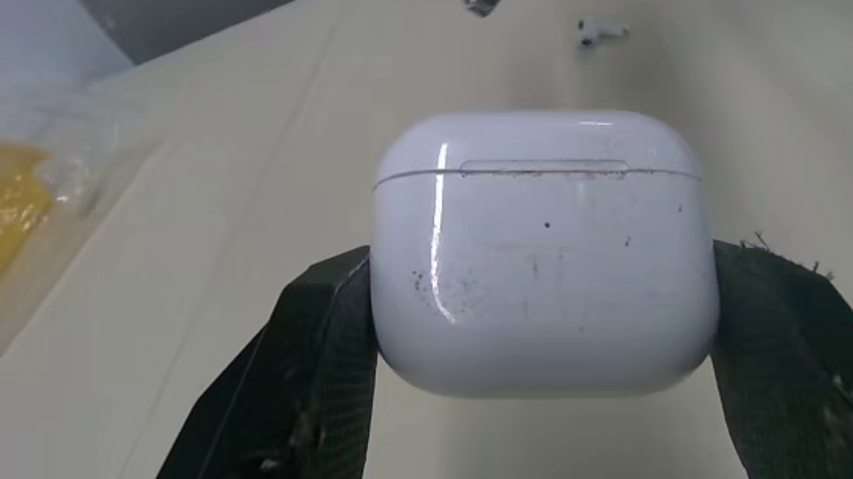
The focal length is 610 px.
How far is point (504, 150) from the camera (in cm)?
9.0
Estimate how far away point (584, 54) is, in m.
0.337
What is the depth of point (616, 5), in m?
0.360
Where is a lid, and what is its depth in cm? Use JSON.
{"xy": [536, 140], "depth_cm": 9.1}
